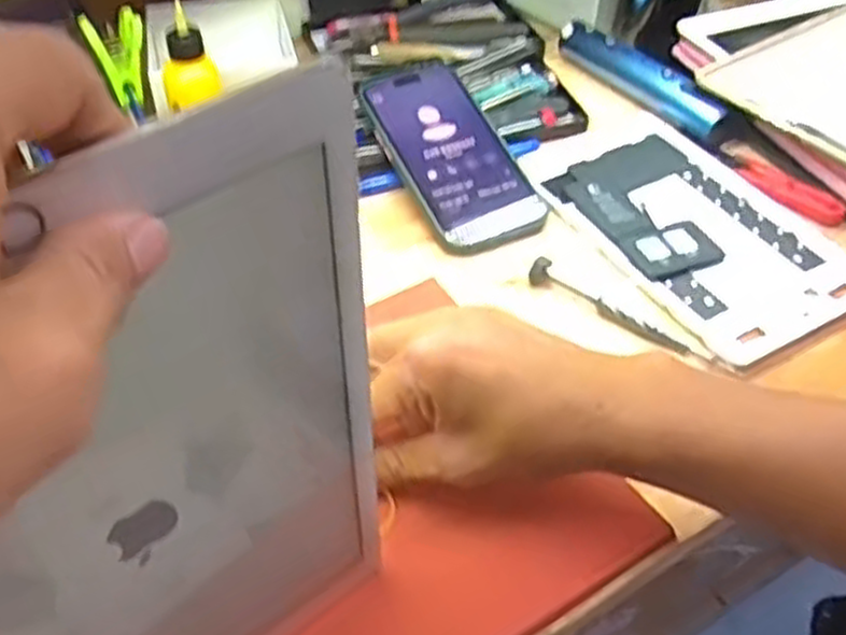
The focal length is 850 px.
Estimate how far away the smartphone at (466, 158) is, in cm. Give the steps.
Edges: (399, 72), (505, 243)
Real size parallel to the image plane ≈ 13.2 cm
Size in pixels = √((505 − 399)² + (243 − 72)²) = 201 px
Distance from the camera = focal length × real size / size in pixels = 850 × 13.2 / 201 = 55.8 cm
